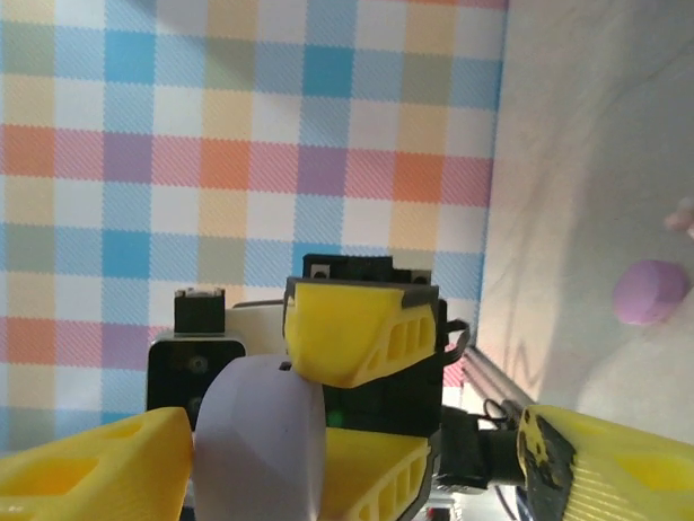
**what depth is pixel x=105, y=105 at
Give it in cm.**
That's 78.4 cm.

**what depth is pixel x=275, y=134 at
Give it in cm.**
That's 79.5 cm.

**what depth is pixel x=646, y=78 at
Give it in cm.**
That's 38.4 cm.

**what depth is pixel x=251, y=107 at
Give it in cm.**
That's 78.9 cm.

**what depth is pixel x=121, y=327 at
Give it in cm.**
That's 82.5 cm.

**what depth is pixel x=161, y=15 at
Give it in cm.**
That's 77.0 cm.

